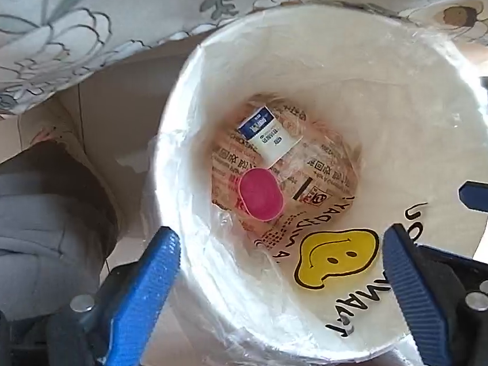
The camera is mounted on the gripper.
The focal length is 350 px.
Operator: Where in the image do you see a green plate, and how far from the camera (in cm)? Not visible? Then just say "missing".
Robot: missing
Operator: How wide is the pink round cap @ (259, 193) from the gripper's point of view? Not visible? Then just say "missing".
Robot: 5.4 centimetres
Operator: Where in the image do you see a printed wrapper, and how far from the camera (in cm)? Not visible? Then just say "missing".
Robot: (326, 176), 46.2 centimetres
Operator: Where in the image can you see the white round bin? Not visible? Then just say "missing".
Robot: (430, 117)
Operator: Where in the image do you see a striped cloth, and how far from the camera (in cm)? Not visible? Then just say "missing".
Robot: missing
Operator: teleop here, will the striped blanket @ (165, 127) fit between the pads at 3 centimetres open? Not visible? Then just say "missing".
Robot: missing
